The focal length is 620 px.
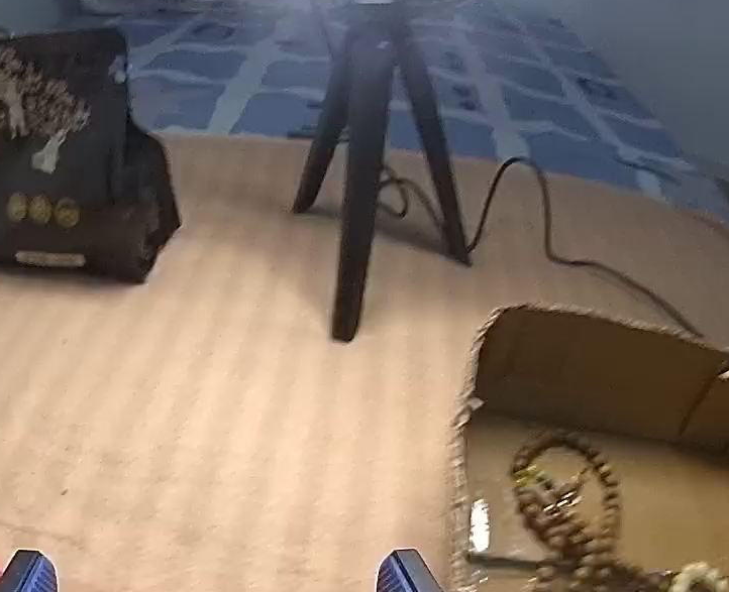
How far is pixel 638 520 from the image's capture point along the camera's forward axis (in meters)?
0.250

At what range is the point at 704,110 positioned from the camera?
1.511 meters

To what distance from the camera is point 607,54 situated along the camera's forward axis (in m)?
1.460

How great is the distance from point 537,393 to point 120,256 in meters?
0.238

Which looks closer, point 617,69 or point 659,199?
point 659,199

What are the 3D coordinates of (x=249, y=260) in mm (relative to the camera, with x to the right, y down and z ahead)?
(-70, -22, 381)

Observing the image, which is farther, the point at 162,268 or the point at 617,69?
the point at 617,69

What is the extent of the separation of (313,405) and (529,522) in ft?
0.376

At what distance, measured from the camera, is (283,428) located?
27.6cm

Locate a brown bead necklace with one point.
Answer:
[566,527]

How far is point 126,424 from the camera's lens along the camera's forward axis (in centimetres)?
26.5

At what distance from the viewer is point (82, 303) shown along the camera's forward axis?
33.1cm

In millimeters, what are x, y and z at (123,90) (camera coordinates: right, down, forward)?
(-119, -112, 295)

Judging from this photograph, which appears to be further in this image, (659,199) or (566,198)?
(659,199)

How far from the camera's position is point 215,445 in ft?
0.862

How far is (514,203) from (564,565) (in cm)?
31.7

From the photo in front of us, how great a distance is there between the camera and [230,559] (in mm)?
219

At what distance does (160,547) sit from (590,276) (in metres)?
0.331
